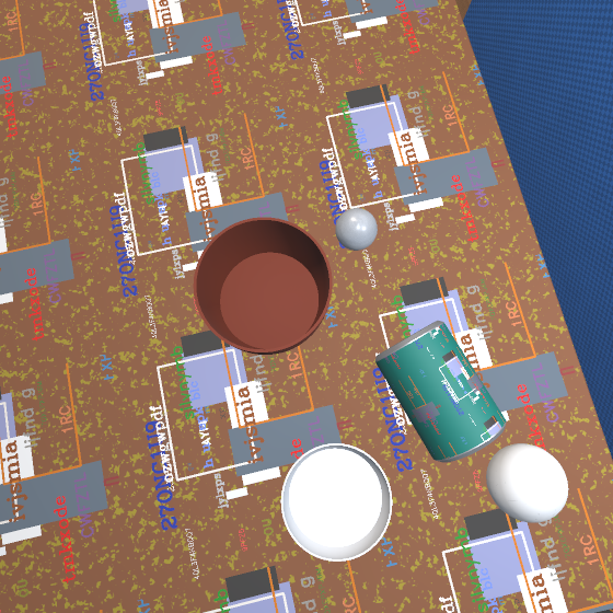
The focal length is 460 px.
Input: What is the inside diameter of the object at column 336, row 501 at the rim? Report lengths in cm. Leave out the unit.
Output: 9.9
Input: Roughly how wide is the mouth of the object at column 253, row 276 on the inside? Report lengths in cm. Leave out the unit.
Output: 11.6
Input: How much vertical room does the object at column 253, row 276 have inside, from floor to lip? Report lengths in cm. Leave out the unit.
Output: 7.4
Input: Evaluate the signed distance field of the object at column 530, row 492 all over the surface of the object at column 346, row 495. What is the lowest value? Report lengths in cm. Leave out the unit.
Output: 8.7
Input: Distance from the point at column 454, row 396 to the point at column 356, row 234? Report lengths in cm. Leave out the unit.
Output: 17.7
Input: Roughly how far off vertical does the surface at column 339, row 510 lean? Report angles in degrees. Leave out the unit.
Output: 90
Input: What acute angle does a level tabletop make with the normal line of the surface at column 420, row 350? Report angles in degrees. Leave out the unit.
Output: 83
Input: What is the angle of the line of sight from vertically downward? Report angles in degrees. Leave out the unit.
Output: 11
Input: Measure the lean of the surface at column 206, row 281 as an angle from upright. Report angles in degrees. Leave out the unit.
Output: 3
